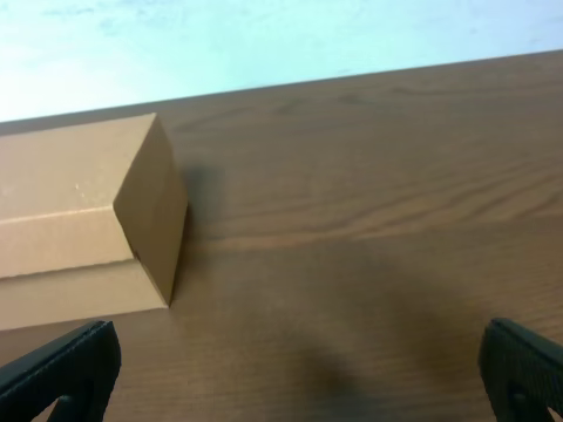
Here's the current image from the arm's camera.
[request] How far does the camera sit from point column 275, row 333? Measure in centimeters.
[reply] It's roughly 27.0 cm from the lens.
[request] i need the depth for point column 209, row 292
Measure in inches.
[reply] About 12.1 in from the camera.
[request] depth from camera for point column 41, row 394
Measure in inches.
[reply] Its depth is about 2.8 in.
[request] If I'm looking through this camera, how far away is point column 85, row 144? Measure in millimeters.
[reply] Estimated at 300 mm.
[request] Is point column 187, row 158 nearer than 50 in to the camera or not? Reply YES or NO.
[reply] YES.
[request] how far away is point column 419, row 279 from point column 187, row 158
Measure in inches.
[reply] Roughly 12.1 in in a straight line.
